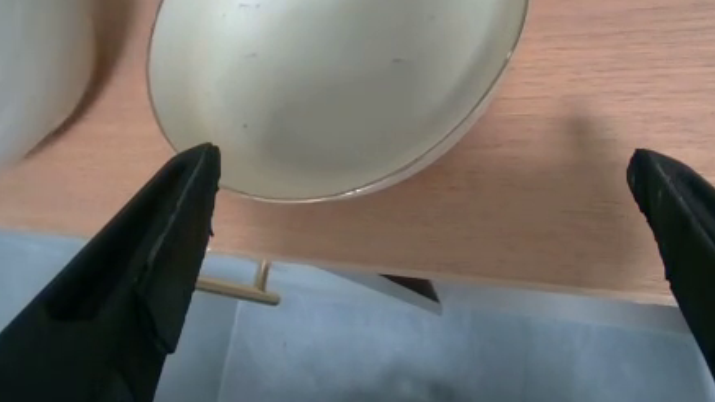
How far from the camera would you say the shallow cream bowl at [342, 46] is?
about 0.224m
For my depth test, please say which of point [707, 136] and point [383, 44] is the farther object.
point [383, 44]
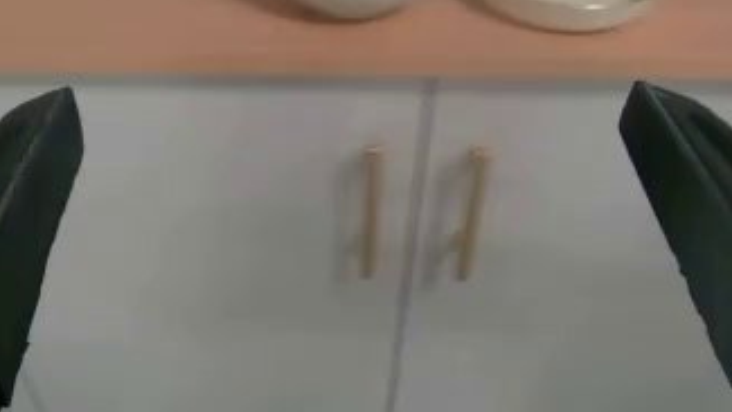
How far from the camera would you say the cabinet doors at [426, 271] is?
about 0.637m
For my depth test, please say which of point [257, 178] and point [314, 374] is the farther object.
point [314, 374]
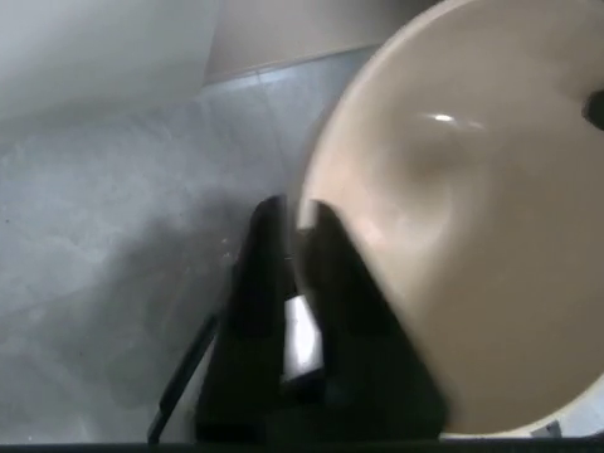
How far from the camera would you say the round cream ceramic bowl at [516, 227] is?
about 0.172m
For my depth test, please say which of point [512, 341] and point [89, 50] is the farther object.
point [89, 50]
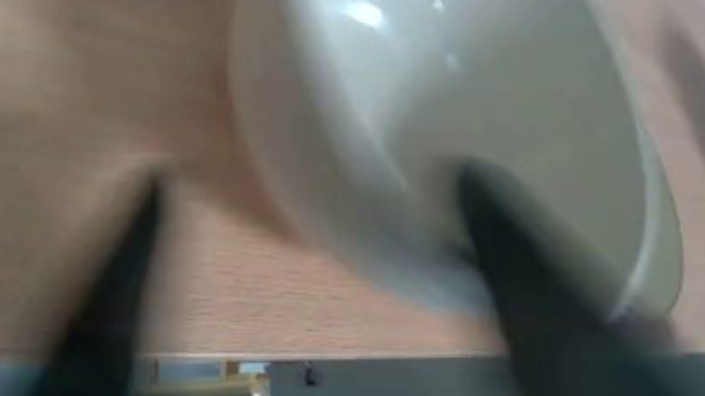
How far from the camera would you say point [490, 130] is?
about 0.208m
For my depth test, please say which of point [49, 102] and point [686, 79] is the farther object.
point [686, 79]
